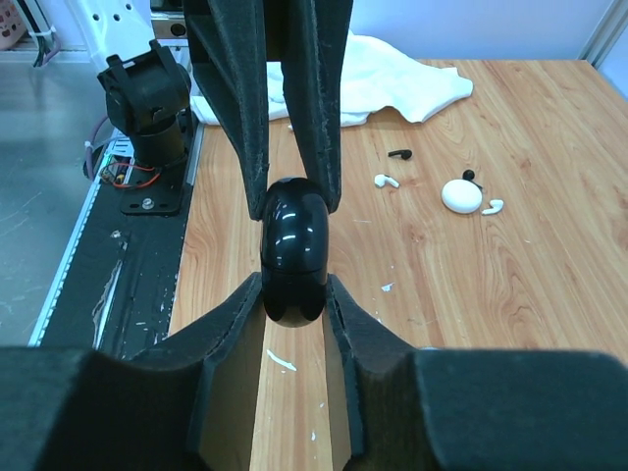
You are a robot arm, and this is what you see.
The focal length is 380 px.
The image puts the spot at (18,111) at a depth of 57 cm.
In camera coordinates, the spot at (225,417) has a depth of 7 cm.
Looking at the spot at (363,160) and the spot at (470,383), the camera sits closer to the spot at (470,383).
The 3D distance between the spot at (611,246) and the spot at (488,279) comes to 17 cm.
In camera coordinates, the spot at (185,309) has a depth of 39 cm.
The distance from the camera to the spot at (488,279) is 42 cm.
